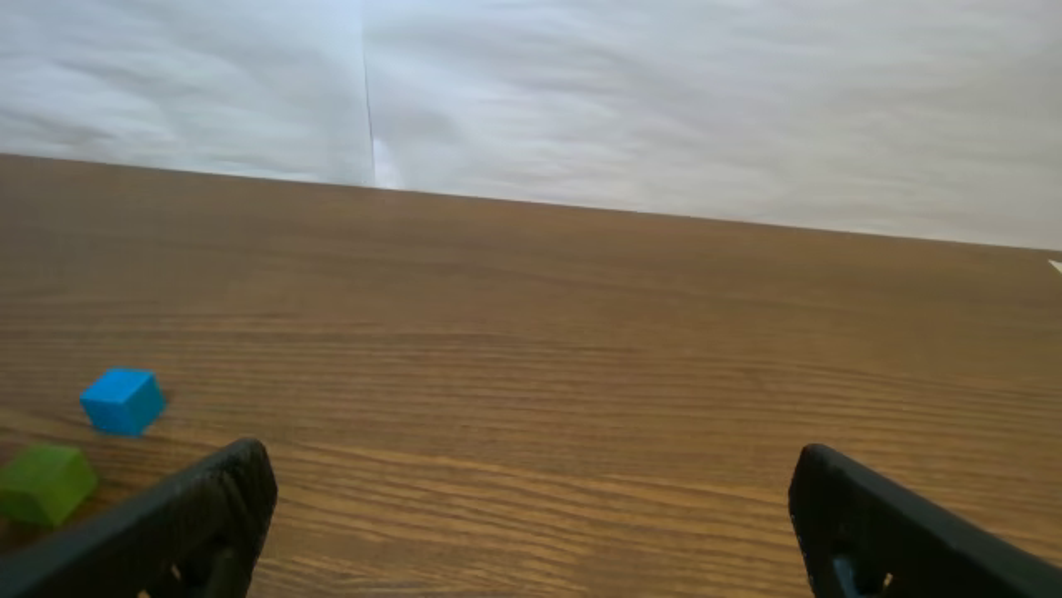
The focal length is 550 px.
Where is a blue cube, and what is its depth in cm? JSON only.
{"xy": [121, 401], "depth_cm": 29.9}
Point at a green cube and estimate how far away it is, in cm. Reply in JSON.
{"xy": [45, 482], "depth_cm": 25.4}
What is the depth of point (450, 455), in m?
0.316
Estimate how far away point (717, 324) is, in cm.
44.7
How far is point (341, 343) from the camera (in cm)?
39.6
